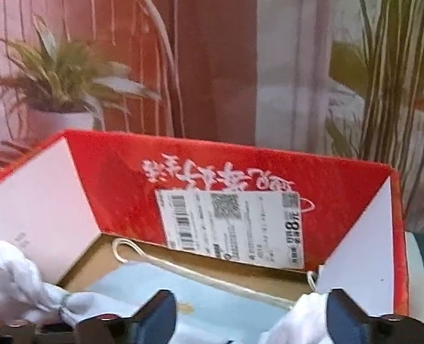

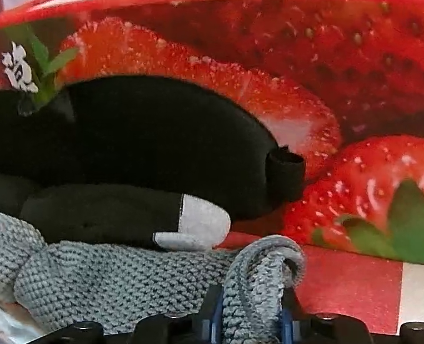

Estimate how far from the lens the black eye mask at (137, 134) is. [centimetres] 19.1 centimetres
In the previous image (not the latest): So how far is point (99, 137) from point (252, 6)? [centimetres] 26.4 centimetres
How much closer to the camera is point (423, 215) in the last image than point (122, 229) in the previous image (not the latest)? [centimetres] 25.7 centimetres
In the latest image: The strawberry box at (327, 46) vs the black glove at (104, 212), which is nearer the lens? the strawberry box
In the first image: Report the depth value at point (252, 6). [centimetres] 50.0 centimetres
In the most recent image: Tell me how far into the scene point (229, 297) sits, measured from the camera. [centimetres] 12.1 centimetres
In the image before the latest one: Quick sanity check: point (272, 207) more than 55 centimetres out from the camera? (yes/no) no
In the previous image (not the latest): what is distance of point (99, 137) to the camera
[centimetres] 38.4 centimetres
